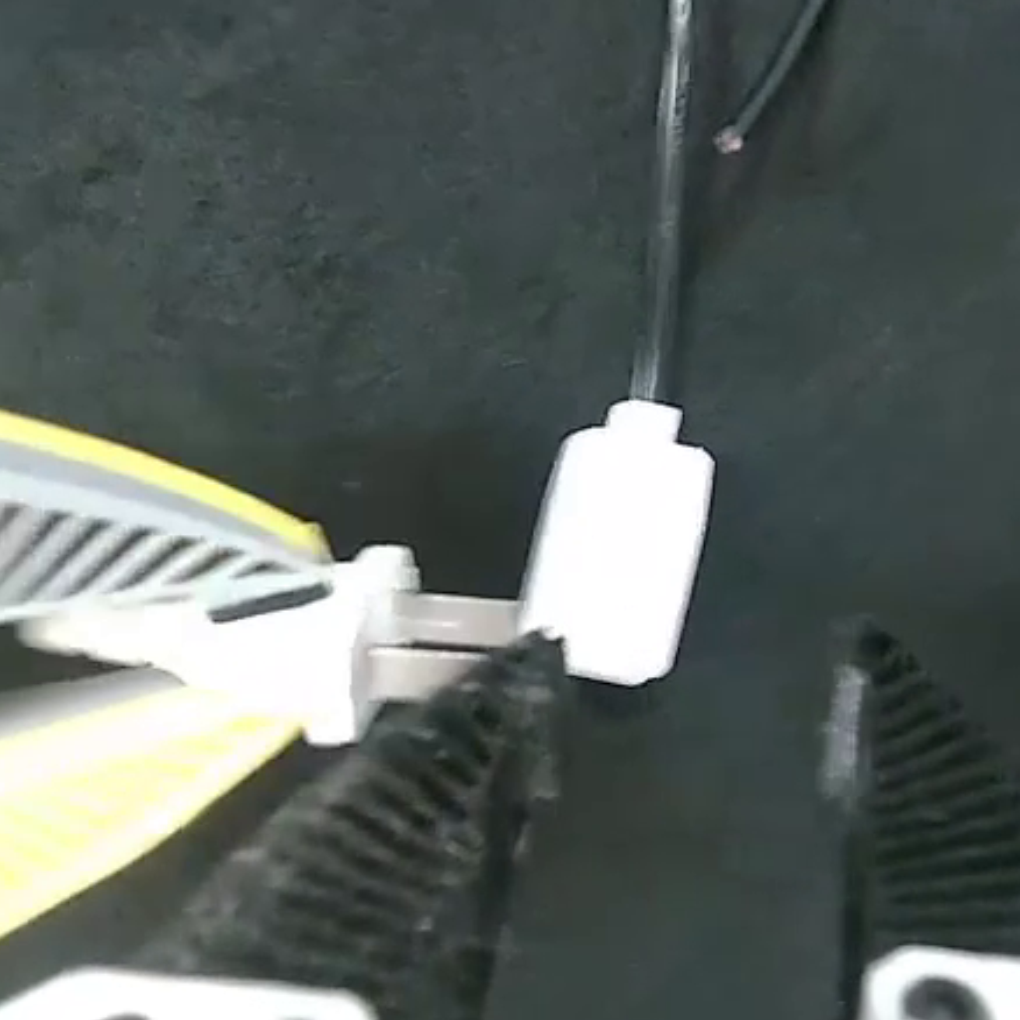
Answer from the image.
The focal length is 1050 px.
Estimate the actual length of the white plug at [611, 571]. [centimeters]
about 5.8 centimeters

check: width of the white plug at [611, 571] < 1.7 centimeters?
no

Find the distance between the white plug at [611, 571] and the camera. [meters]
about 0.217 meters

